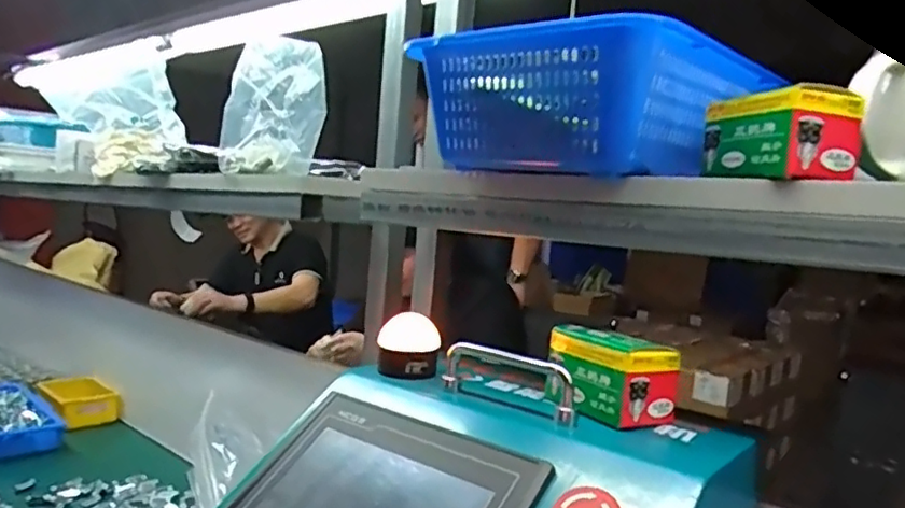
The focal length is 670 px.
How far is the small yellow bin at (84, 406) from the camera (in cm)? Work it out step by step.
Edge pixels: (35, 384), (120, 415)
Physical size ≈ 16.9 cm
Size in pixels = √((120 - 35)² + (415 - 384)²) = 90 px
Distance from the camera = focal length · physical size / size in pixels = 670 · 16.9 / 90 = 125.8 cm
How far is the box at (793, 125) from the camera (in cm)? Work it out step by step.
Edge pixels: (704, 127), (861, 132)
Physical size ≈ 9.9 cm
Size in pixels = √((861 - 704)² + (132 - 127)²) = 157 px
Distance from the camera = focal length · physical size / size in pixels = 670 · 9.9 / 157 = 42.2 cm
